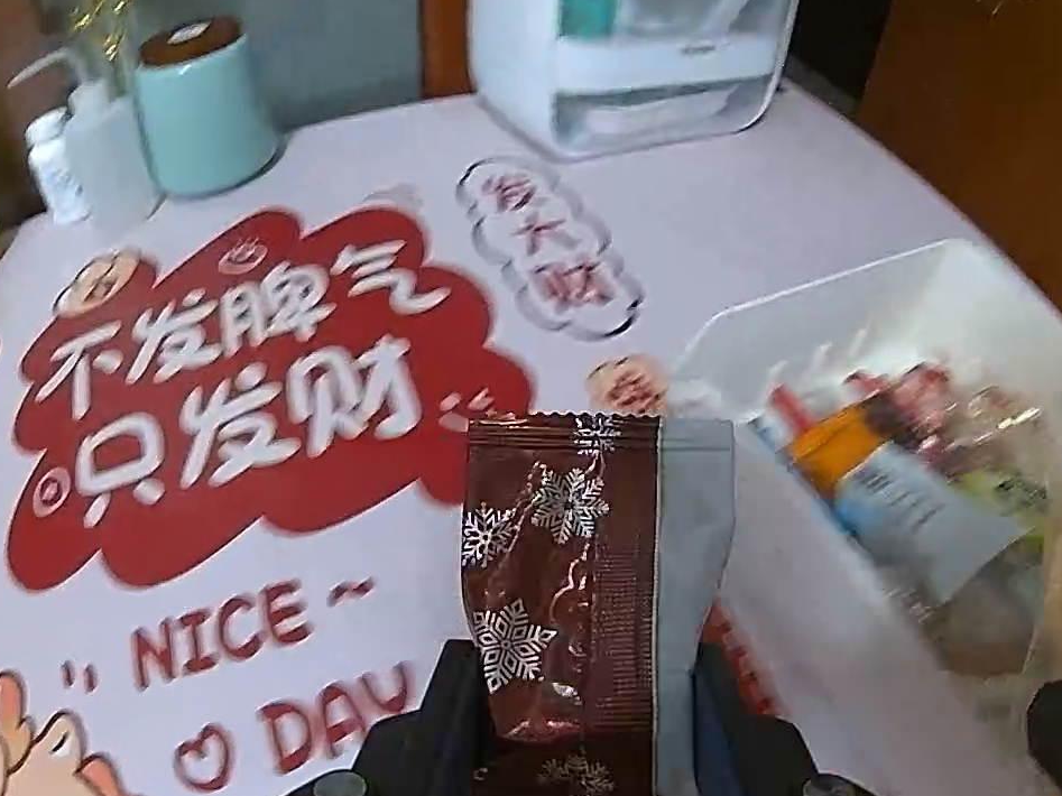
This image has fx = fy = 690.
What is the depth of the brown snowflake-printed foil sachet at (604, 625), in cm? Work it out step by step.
Actual size ~ 3.9 cm
Endpoints: (467, 621), (700, 628)
Apparent size = sqrt((700 - 467)**2 + (628 - 621)**2) = 233 px
Distance from the camera = focal length * actual size / apparent size = 690 * 3.9 / 233 = 11.5 cm
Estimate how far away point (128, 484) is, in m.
0.319
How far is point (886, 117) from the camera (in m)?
1.784
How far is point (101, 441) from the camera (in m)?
0.333
